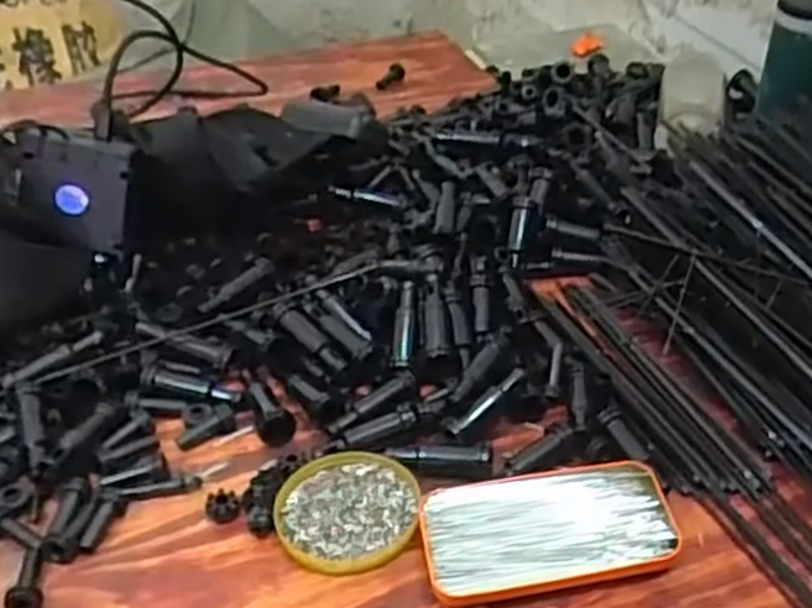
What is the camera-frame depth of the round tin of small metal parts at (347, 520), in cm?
54.9
